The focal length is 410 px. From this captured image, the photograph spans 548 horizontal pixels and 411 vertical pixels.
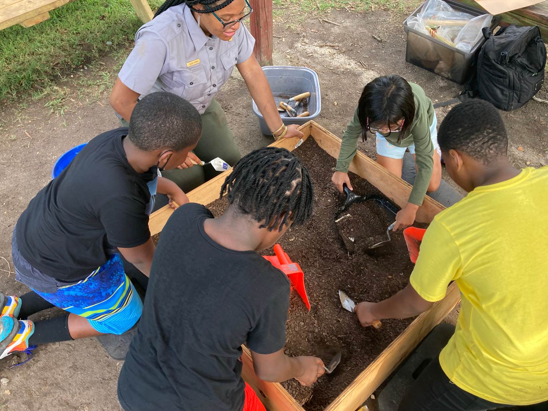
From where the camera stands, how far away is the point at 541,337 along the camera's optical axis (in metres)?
1.26

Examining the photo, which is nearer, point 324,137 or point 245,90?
point 324,137

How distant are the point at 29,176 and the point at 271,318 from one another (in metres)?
2.76

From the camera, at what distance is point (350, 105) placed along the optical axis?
3.61 m

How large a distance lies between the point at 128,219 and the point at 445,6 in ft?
12.5

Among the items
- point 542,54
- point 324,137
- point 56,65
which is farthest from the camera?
point 56,65

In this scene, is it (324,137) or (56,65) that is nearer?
(324,137)

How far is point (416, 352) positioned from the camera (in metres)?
2.02

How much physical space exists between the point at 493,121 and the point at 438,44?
2.69 meters

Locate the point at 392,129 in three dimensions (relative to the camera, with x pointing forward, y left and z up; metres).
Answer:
(1.96, -0.57, 0.37)

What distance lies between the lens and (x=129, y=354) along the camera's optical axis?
135 cm

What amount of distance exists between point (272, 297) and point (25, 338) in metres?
1.67

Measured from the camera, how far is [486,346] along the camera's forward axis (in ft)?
4.42

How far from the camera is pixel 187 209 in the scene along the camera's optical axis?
125cm

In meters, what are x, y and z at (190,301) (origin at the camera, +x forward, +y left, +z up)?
(1.13, 0.23, -0.26)

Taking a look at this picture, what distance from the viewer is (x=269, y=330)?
3.88 feet

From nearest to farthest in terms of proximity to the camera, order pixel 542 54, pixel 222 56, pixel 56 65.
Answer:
pixel 222 56 → pixel 542 54 → pixel 56 65

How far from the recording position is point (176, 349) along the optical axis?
1.18 meters

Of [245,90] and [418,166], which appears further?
[245,90]

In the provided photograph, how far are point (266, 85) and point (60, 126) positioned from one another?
2028mm

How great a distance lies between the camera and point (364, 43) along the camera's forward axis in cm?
430

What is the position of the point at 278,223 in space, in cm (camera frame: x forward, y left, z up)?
(118, -1, -5)

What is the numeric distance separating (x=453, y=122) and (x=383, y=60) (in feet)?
9.80
